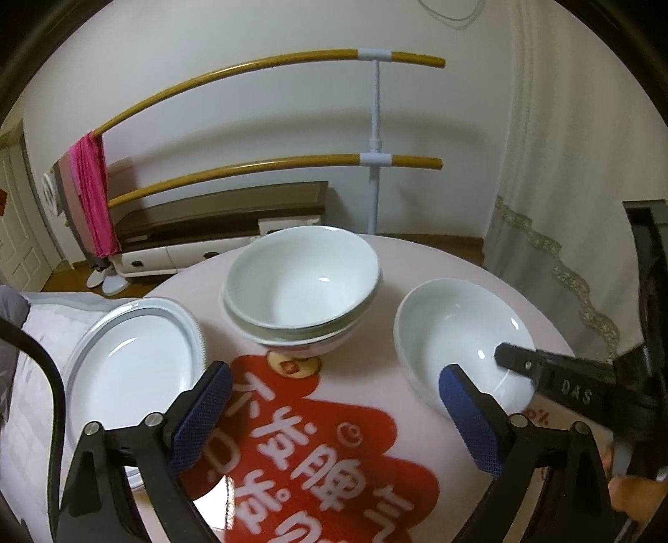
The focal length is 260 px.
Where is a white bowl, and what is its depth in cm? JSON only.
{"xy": [302, 276], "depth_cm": 24.5}
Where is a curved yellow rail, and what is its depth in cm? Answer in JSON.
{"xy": [312, 161], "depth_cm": 94.2}
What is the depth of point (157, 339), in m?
0.221
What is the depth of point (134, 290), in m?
1.406
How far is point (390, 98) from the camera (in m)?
1.016
